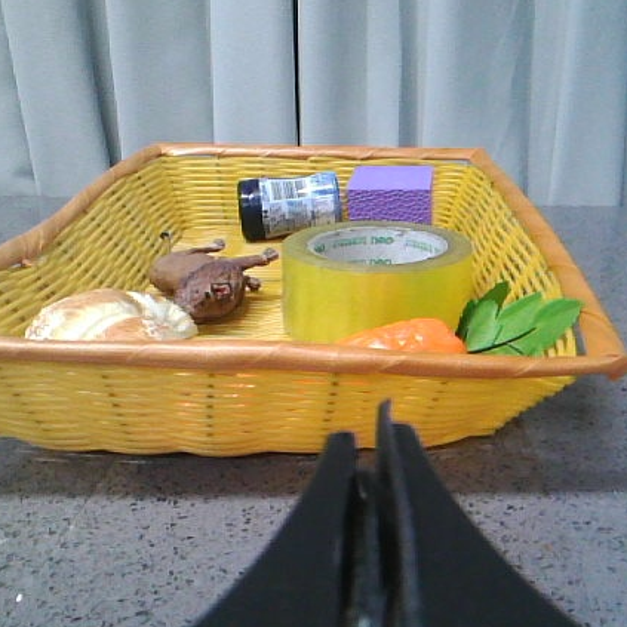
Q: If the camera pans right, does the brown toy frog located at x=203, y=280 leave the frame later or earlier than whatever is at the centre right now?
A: Earlier.
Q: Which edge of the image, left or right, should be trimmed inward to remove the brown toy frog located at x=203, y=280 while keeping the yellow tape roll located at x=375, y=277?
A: Left.
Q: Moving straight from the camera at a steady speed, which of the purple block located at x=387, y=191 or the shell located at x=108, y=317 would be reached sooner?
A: The shell.
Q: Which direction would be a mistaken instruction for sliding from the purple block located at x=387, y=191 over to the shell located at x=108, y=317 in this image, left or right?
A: Right.
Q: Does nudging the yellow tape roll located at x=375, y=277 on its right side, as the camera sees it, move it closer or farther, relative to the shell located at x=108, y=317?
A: Closer.
